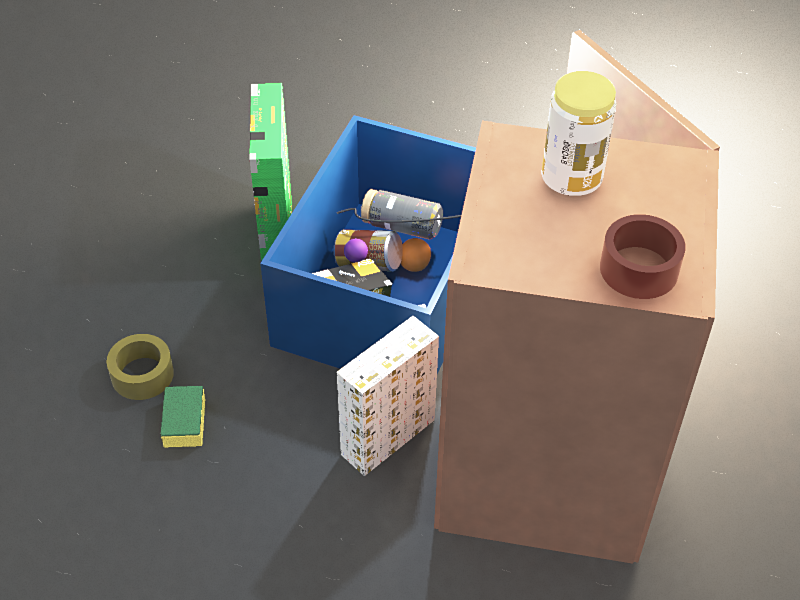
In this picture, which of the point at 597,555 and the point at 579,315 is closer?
the point at 579,315

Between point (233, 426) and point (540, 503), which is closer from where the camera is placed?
point (540, 503)

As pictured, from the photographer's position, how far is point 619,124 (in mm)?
1832

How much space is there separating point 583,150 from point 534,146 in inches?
5.51

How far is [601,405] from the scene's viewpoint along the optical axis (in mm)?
1639

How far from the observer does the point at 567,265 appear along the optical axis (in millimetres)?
1529

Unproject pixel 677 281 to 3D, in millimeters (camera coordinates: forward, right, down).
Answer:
(1513, 341, -23)

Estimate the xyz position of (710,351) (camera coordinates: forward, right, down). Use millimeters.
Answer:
(2204, 556, 92)

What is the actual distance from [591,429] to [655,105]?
1.527 ft

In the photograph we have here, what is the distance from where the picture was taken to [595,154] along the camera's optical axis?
1553 mm

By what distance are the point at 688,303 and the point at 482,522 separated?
589 millimetres

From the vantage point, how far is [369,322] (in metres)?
2.04

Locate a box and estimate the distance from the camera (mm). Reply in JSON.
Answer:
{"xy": [269, 163], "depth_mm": 2088}

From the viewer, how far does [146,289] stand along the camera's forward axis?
7.511ft

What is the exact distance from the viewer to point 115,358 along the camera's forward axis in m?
2.12

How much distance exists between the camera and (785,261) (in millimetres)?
2348

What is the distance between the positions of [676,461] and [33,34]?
5.645ft

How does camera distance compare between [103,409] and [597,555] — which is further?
[103,409]
